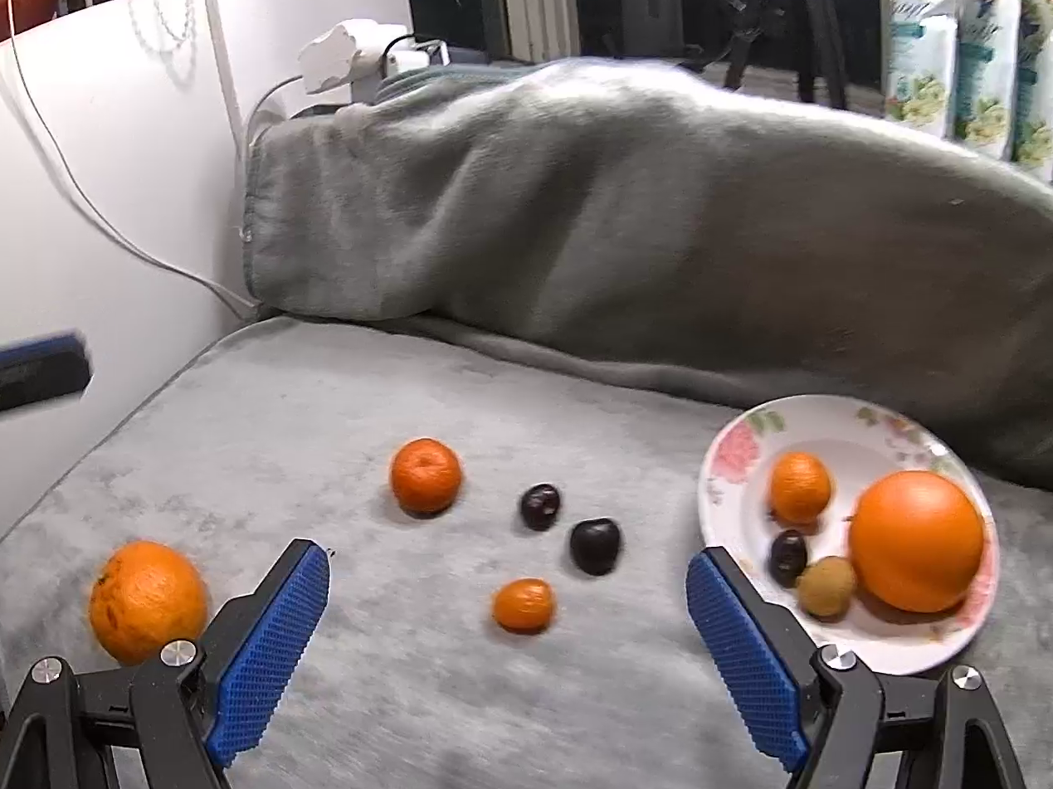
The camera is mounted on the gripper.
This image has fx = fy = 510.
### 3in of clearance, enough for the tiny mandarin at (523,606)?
Yep

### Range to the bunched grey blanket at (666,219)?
26.8cm

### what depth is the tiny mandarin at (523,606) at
21.2cm

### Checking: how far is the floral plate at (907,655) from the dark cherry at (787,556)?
7.8cm

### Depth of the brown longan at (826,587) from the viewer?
18.4cm

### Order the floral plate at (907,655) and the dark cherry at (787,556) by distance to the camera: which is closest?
The floral plate

